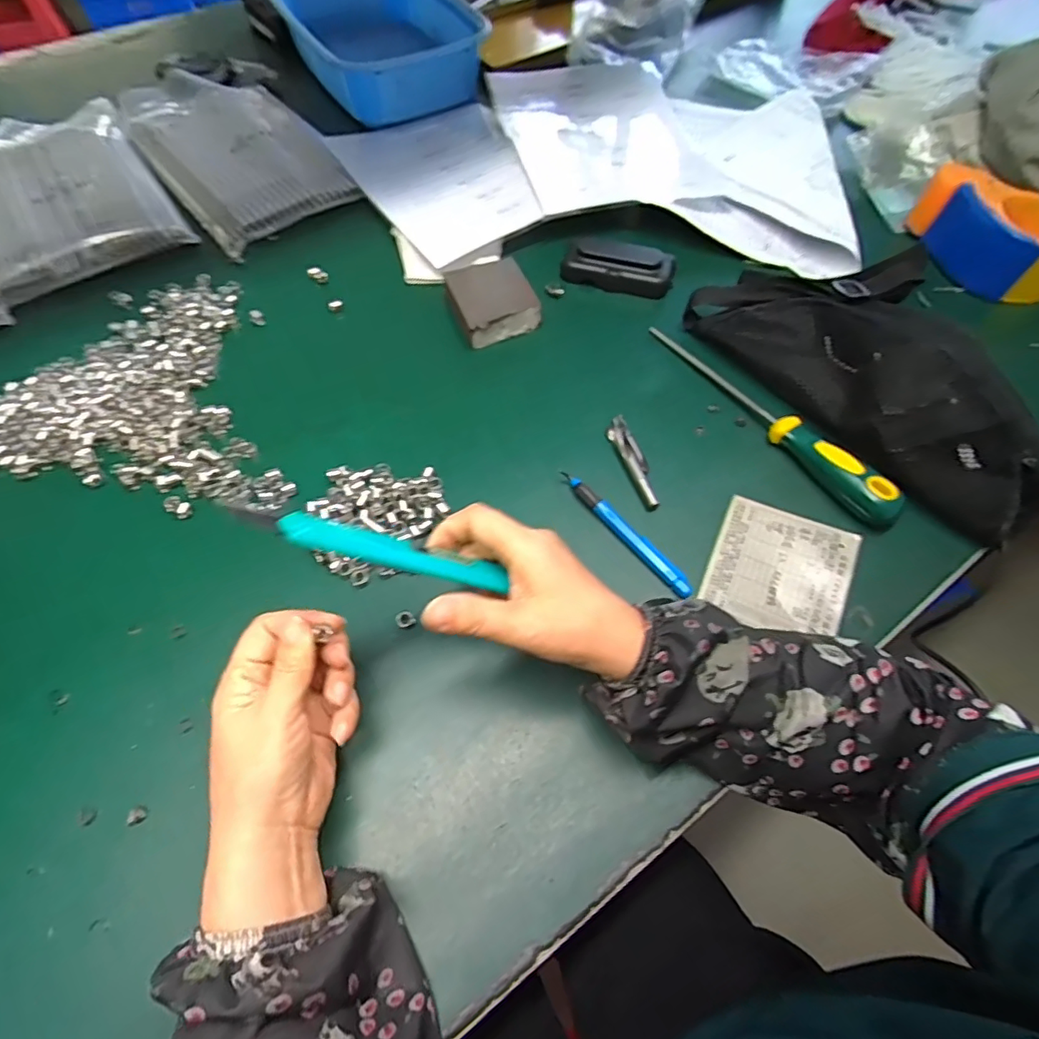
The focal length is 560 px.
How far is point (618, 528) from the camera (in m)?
0.389
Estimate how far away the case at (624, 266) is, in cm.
52.3
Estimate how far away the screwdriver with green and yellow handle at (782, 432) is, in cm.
43.8
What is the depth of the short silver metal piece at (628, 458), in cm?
42.6
